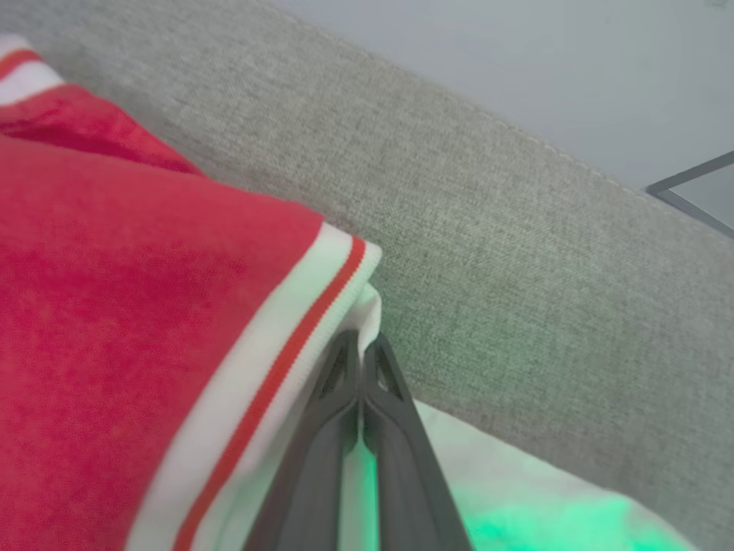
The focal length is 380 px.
Is it more than 20 cm from the camera to the spot at pixel (625, 357)? (Y/N) N.
Say how far the spot at pixel (677, 417) is from the spot at pixel (670, 411). Answer in a sentence. The segment joining the spot at pixel (677, 417) and the spot at pixel (670, 411) has a length of 0.3 cm.
What depth would a depth sensor at the camera report for the spot at pixel (670, 411)? Answer in a sentence. In camera coordinates, the spot at pixel (670, 411) has a depth of 12.6 cm.
Give me the range from the camera to the spot at pixel (531, 412). Answer in a sentence. Along the camera's viewing axis, the spot at pixel (531, 412) is 11.7 cm out.
What depth does the camera see the spot at pixel (629, 490) at? Answer in a sentence. The spot at pixel (629, 490) lies at roughly 11.8 cm from the camera.
Estimate how far from the lens the spot at pixel (677, 417) is. Answer in a sentence. The camera's distance to the spot at pixel (677, 417) comes out to 12.6 cm.
